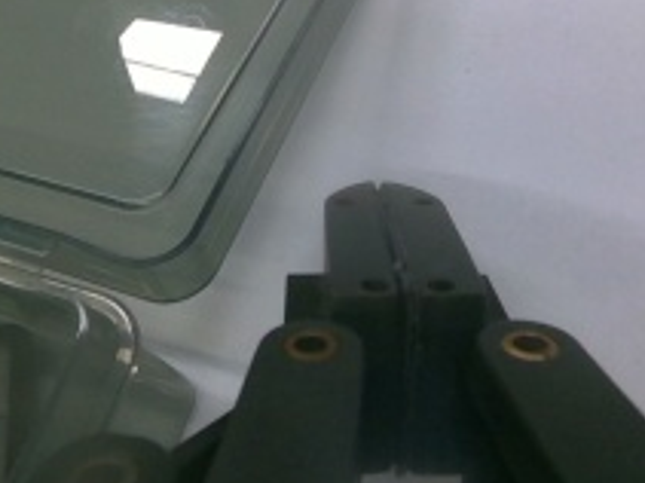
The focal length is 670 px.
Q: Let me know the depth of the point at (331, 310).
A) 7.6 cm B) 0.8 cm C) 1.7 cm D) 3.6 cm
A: A)
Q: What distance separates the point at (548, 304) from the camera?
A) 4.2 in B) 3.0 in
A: A)
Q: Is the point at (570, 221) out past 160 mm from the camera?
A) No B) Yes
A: A)
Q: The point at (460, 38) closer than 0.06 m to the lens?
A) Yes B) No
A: B)
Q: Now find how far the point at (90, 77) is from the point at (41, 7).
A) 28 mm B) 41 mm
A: A)
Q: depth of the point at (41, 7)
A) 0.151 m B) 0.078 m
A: A)
